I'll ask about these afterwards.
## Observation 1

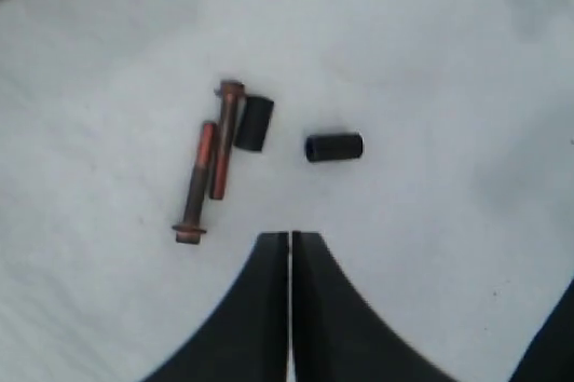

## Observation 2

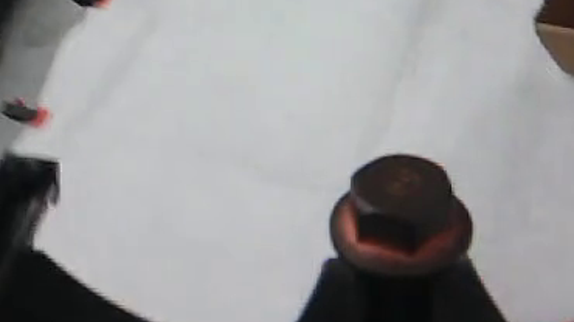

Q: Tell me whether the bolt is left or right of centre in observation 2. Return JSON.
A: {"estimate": "right"}
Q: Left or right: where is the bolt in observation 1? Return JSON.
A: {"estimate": "left"}
